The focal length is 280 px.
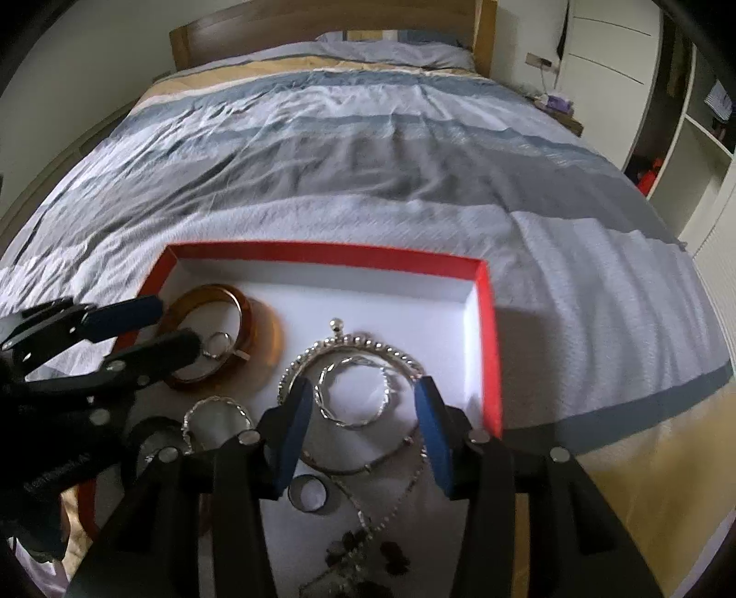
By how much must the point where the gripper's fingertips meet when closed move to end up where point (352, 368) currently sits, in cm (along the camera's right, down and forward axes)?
(-0.7, -0.5, 1.9)

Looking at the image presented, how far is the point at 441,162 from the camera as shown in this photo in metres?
0.268

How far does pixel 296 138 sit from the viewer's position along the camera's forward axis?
12.69 inches

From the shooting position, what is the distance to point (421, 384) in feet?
0.367

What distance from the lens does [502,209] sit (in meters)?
0.221

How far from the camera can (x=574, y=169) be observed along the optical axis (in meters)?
0.289

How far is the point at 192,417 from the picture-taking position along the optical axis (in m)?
0.129

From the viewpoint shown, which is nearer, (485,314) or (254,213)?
(485,314)

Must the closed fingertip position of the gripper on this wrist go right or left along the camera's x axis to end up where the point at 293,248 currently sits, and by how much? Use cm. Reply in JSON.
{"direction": "left", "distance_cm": 4.0}

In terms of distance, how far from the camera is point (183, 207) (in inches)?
9.47

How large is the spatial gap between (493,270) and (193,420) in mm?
210

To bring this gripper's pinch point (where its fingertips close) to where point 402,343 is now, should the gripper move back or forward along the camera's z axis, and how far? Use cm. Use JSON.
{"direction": "forward", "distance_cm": 2.5}

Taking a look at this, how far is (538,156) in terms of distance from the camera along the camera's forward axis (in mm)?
302

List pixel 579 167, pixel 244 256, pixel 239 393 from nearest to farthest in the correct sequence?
pixel 239 393, pixel 244 256, pixel 579 167

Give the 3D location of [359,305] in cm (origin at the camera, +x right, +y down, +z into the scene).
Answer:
(-0.2, -0.2, 16.6)

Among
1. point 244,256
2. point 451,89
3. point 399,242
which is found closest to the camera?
point 244,256

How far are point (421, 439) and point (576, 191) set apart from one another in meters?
0.337

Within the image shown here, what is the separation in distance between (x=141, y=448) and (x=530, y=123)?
73.4cm

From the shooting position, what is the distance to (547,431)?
0.119 m

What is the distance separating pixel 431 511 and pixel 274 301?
0.486ft

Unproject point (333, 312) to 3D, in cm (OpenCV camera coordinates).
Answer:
(-1.8, 0.2, 16.5)

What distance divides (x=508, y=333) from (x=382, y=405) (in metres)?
0.086

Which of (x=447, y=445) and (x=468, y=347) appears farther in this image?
(x=468, y=347)

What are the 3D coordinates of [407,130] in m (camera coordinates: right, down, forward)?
(0.060, -0.244, 0.327)

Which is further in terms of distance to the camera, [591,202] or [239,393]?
[591,202]

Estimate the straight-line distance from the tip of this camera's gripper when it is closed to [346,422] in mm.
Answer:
22

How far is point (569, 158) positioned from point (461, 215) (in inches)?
12.42
